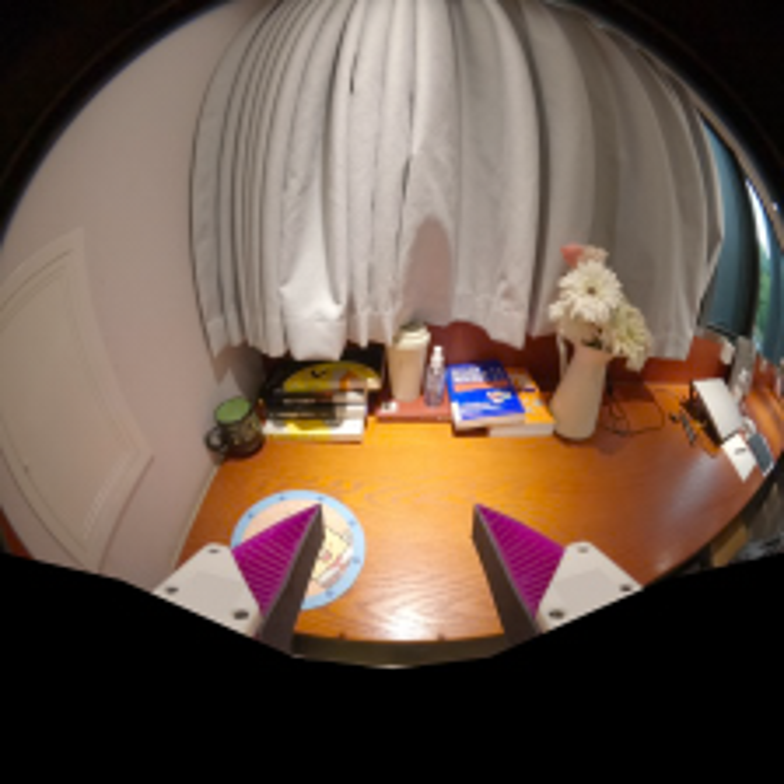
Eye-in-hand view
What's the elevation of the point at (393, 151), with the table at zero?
520 millimeters.

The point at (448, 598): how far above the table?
0 millimeters.

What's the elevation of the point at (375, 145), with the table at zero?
532 millimeters.

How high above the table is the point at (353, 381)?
92 millimeters.

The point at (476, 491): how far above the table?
0 millimeters.

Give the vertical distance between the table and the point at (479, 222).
398 millimeters.

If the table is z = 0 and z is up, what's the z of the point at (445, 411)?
25 millimeters.

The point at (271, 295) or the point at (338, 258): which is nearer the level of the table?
The point at (271, 295).

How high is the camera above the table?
424 millimeters.

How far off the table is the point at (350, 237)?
379 millimeters.

